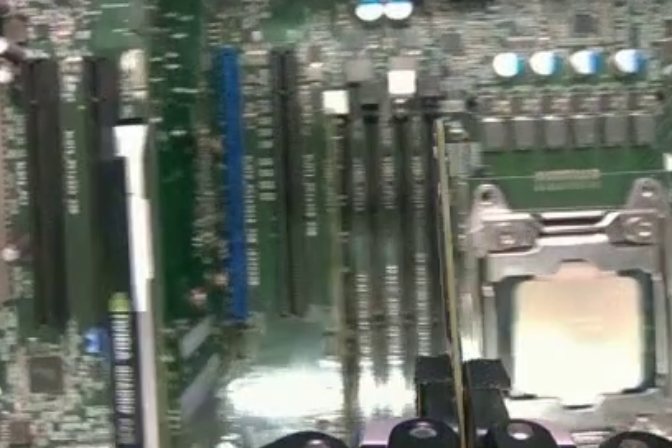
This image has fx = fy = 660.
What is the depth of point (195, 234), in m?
0.18
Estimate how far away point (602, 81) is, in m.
0.23
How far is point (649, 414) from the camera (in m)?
0.22
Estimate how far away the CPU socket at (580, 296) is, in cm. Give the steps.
True span ≈ 8.0 cm
Edges: (575, 209), (589, 441)
Apparent span = √((589 − 575)² + (441 − 209)²) = 232 px
Distance from the camera = focal length × true span ÷ apparent span = 660 × 8.0 ÷ 232 = 22.8 cm
